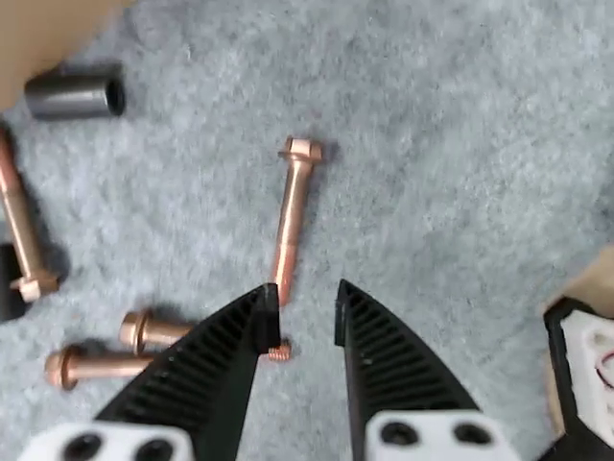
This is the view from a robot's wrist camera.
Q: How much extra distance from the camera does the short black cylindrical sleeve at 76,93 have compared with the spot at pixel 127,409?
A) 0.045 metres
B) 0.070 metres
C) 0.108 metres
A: C
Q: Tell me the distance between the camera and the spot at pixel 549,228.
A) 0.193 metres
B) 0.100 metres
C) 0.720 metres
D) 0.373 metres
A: A
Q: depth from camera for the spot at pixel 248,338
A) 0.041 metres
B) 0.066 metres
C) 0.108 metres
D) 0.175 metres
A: C
